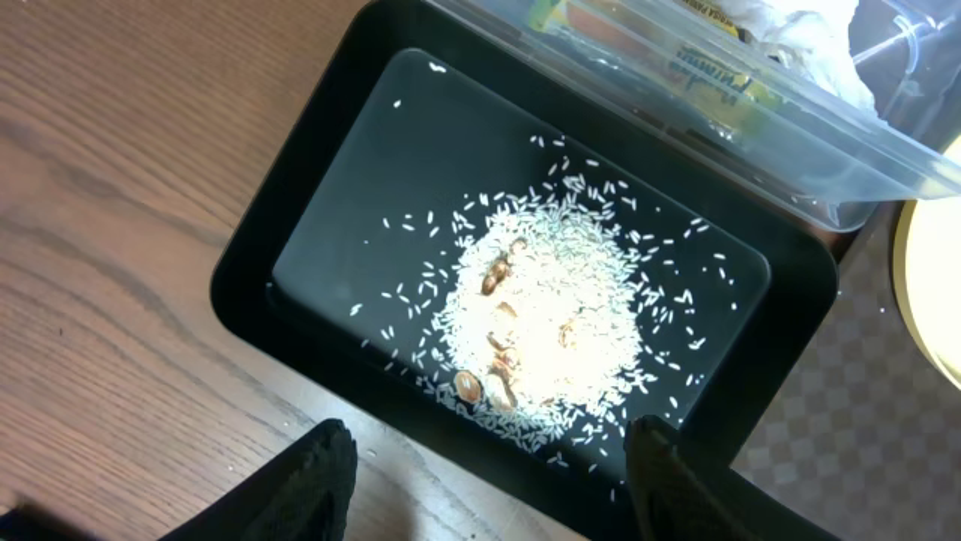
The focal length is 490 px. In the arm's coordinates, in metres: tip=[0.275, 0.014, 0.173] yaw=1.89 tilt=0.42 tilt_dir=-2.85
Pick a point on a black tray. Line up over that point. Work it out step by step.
Black tray: at (286, 295)
Going straight down, the gripper lands at: (477, 319)
Offset right in the picture ≈ -0.110 m
Offset up in the picture ≈ 0.012 m
Picture right, in the arm's axes = (cos(yaw), sin(yaw)) = (cos(1.89), sin(1.89)) = (-0.314, 0.949)
Picture up, in the arm's axes = (-sin(yaw), cos(yaw)) = (-0.949, -0.314)
Move = offset right × picture right + offset up × picture up = -0.110 × (-0.314, 0.949) + 0.012 × (-0.949, -0.314) = (0.023, -0.108) m
New position = tip + move = (0.275, 0.014) + (0.023, -0.108) = (0.298, -0.094) m
Distance to move = √(0.023² + (-0.108)²) = 0.110 m
Lined up before moving (within 0.02 m)? 0.110 ≥ 0.02, so no
